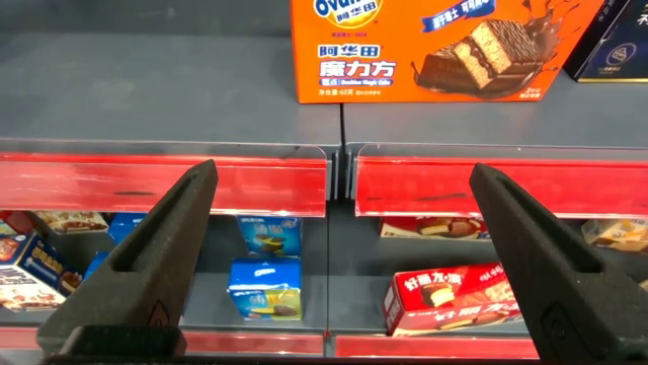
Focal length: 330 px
Judge whether the spot at pixel 159,149 lies more than 160 millimetres away from the camera. True or false?
=> True
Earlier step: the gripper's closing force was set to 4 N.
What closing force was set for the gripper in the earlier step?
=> The closing force was set to 4 N.
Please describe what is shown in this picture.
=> Two dark gripper fingers extend in front of grey store shelves with red edge strips, which hold boxed snacks in orange, blue and red packaging.
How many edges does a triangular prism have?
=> Nine edges.
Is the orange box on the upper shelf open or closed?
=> It is closed.
Depth reading at the spot at pixel 405,144? Tell me briefly.
=> I'd say 210 millimetres.
Estimate how far from the lens the spot at pixel 378,196 is. Tell me briefly.
=> The depth is 220 millimetres.
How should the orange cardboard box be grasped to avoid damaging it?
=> Grip it gently by its opposite sides so that the cardboard is not crushed.
how far away is the red box near 457,298 from the camera in this shot
Tell me briefly.
=> 453 millimetres or so.
